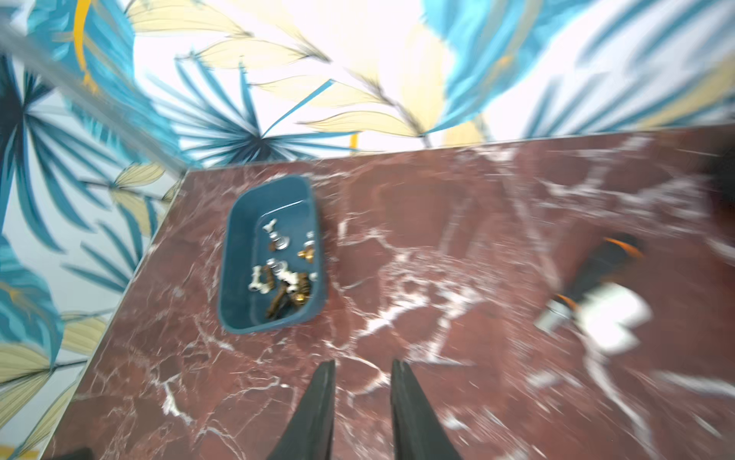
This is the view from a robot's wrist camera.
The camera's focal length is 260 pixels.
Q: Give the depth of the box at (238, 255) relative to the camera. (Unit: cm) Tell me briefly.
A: The scene depth at the box at (238, 255) is 45.7 centimeters.
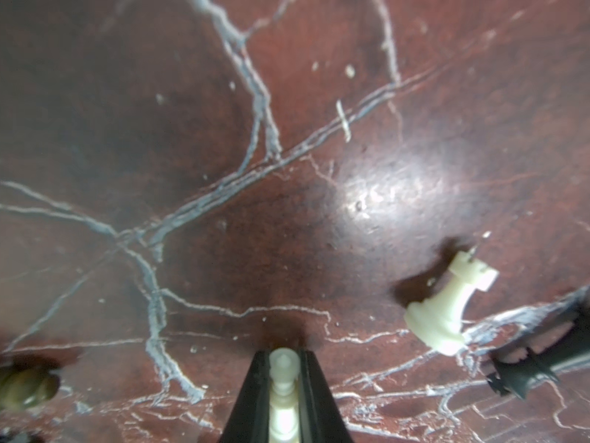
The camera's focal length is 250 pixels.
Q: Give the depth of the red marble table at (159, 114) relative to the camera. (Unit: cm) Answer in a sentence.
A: The scene depth at the red marble table at (159, 114) is 5.7 centimeters.
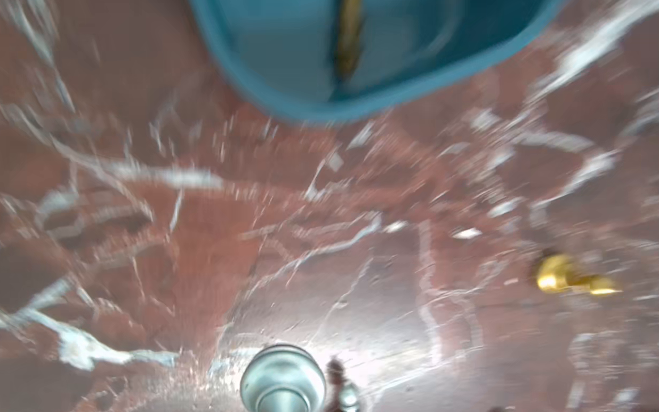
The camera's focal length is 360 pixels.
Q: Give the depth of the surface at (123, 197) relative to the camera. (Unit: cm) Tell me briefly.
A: The scene depth at the surface at (123, 197) is 18.8 centimeters.
